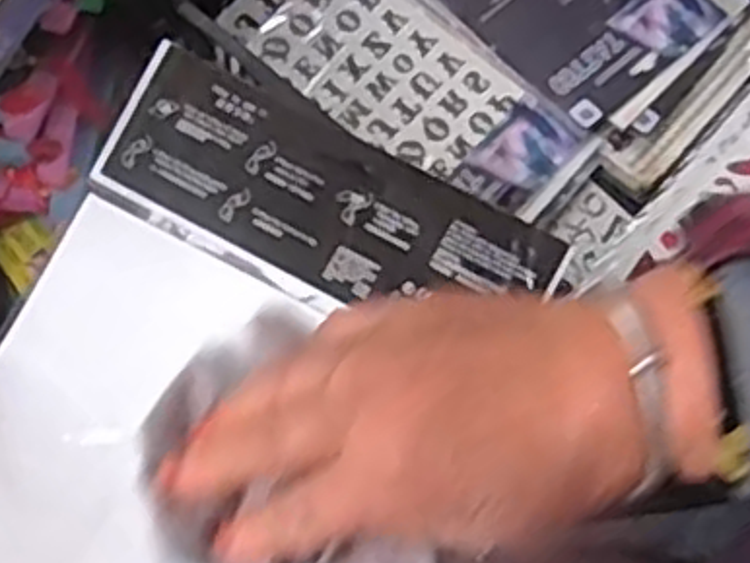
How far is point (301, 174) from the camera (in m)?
0.387
